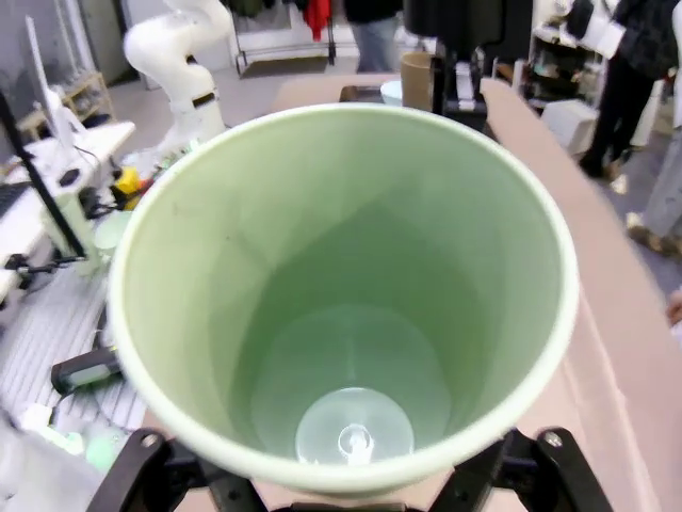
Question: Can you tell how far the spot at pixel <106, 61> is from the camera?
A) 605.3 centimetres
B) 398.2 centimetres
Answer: B

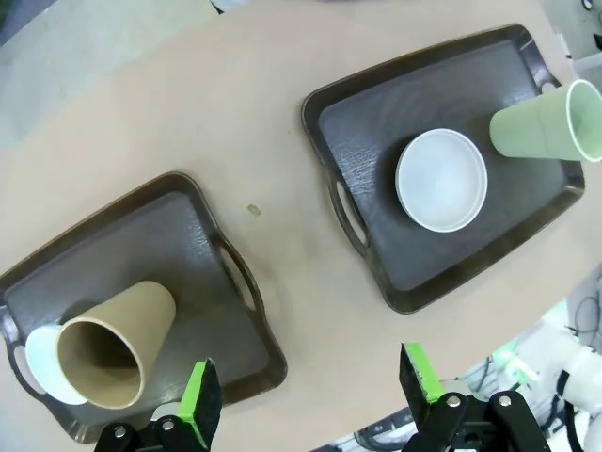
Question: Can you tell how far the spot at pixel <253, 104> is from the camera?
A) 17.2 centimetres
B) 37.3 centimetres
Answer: B

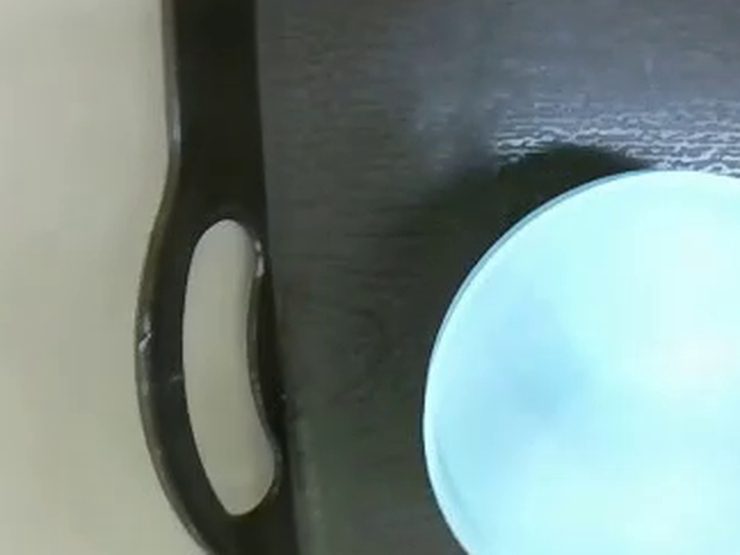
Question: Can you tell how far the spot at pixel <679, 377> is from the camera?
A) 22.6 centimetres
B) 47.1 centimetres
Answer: A

